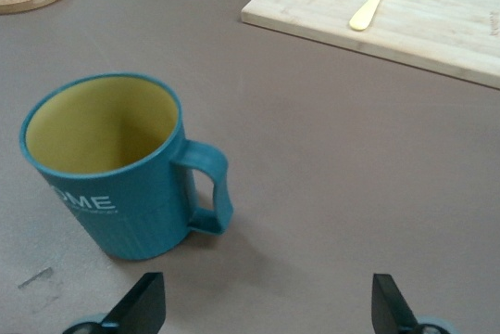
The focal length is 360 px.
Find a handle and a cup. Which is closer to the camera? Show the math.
Handle: at (196, 155), depth ~ 19.9 cm
Cup: at (104, 136), depth ~ 24.0 cm
Comparison: 19.9 < 24.0
Closer: handle
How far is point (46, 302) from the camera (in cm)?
22.2
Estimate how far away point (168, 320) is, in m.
0.220
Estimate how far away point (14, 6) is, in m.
0.435
